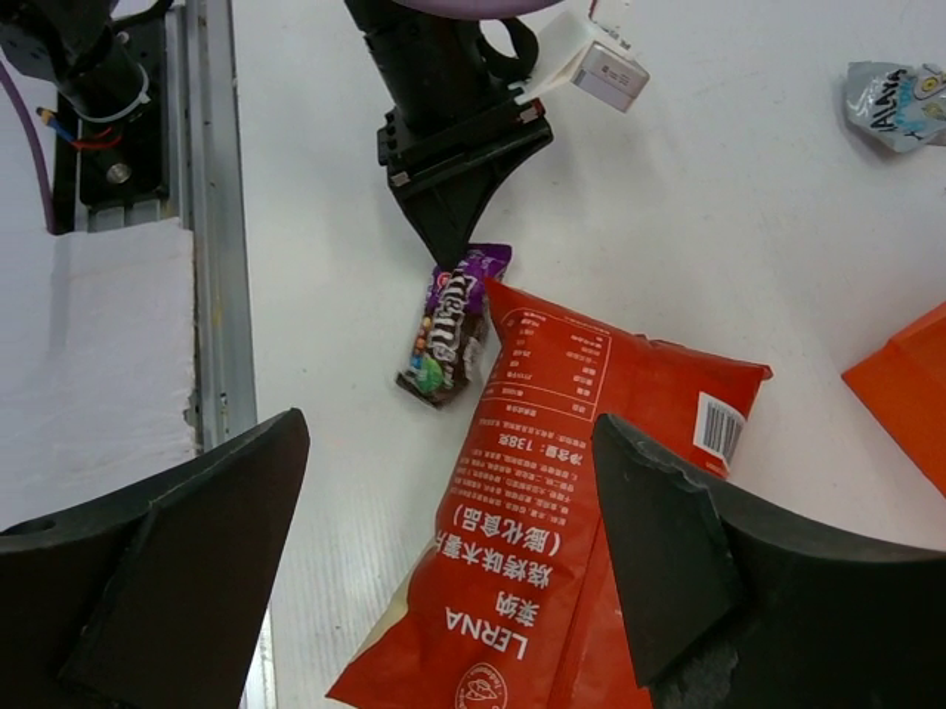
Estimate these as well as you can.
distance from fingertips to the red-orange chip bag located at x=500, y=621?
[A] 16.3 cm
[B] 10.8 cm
[A]
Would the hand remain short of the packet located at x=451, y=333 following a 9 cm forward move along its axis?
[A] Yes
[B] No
[A]
